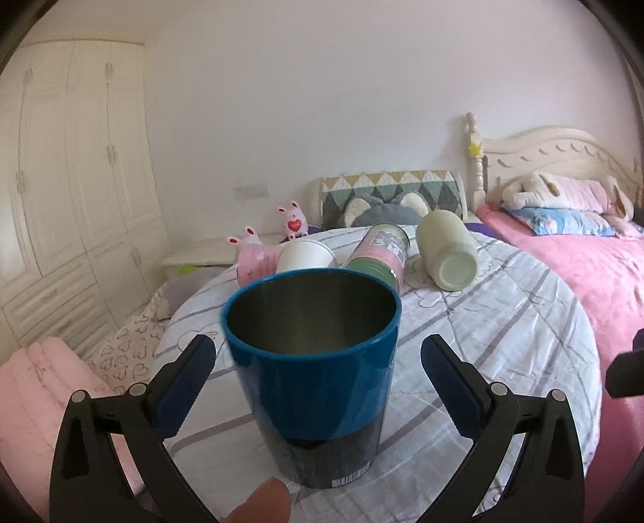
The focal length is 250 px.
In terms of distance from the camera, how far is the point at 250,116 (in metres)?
1.27

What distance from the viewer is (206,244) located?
1.68 meters

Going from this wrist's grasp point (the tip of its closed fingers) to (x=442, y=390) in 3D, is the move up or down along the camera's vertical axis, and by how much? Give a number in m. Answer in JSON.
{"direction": "down", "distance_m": 0.018}

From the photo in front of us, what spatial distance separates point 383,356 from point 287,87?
4.918ft

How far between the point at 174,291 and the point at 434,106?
164.4 cm

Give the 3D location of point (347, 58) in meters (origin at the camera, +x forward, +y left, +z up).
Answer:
(0.977, -0.165, 1.098)

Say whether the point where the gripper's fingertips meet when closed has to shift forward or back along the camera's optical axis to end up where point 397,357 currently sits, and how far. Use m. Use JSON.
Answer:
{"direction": "forward", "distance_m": 0.058}

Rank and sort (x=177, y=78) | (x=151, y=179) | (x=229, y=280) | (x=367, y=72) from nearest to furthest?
(x=229, y=280)
(x=367, y=72)
(x=177, y=78)
(x=151, y=179)

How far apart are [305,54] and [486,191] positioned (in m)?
1.24

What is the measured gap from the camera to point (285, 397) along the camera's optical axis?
6.8cm

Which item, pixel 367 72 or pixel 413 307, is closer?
pixel 413 307

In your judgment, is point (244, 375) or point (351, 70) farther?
point (351, 70)

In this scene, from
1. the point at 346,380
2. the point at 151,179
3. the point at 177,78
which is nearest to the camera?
the point at 346,380

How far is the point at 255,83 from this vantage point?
116.8 centimetres

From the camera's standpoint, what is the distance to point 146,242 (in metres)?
1.64

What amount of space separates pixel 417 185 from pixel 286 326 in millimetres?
1113

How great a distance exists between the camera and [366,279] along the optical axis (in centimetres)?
10.6

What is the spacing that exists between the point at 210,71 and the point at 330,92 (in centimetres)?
88.4

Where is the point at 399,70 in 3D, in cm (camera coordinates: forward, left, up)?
(93.2, -42.9, 100.4)

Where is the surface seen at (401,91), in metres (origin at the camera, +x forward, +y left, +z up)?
(0.990, -0.433, 0.888)

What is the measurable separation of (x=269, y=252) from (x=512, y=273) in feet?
1.09

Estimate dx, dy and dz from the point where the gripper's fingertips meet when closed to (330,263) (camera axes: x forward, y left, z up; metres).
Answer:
(0.143, -0.016, 0.037)

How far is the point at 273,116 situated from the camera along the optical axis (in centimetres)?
124.0

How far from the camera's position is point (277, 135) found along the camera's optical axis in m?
1.29

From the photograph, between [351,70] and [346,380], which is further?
[351,70]

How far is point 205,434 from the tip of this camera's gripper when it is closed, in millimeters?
119

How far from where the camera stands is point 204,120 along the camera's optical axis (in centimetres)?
135.1
